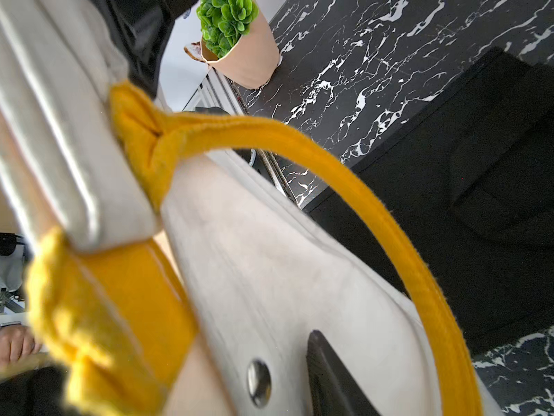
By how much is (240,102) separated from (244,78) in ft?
0.25

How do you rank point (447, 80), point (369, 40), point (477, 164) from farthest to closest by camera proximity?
point (369, 40), point (447, 80), point (477, 164)

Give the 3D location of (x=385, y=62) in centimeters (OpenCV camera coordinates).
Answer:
(17.2, -21.8, 39.4)

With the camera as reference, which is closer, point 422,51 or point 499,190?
point 499,190

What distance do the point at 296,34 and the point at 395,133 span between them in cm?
30.9

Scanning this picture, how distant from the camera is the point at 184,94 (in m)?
0.68

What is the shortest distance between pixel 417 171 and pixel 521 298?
169mm

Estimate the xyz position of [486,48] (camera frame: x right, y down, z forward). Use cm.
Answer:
(27.0, -19.2, 33.1)

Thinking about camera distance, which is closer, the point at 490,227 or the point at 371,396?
the point at 371,396

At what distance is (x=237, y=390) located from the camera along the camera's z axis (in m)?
0.07

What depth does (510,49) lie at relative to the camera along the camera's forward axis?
0.32 m

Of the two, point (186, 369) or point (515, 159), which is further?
point (515, 159)

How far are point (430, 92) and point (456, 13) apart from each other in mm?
105

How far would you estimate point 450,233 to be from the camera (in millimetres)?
315

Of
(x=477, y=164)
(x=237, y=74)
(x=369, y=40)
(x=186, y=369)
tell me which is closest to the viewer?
(x=186, y=369)

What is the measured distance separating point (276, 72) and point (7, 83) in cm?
53.7

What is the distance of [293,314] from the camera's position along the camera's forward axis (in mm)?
94

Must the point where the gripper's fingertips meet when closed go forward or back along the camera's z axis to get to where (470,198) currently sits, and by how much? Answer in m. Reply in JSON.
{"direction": "forward", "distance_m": 0.211}

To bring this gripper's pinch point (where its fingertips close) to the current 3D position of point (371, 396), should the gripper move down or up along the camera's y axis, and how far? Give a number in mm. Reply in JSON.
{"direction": "down", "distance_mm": 26}

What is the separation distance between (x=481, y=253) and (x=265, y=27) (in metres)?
0.48

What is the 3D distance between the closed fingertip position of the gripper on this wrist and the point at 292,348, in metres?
0.01

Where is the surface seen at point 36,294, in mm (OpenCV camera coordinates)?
(-53, 18, 46)

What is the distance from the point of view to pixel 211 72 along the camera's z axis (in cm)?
64.7

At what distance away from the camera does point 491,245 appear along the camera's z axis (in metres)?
0.29

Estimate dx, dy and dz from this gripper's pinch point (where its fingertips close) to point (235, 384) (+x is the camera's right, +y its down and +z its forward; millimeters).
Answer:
(-5, -2, -25)

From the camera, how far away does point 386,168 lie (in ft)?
1.19

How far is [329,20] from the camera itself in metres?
0.47
